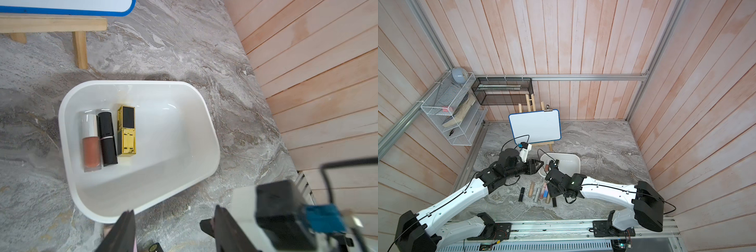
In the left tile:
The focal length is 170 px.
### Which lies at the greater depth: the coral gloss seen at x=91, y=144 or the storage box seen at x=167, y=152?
the storage box

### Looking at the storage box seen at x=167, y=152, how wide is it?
about 16.2 centimeters

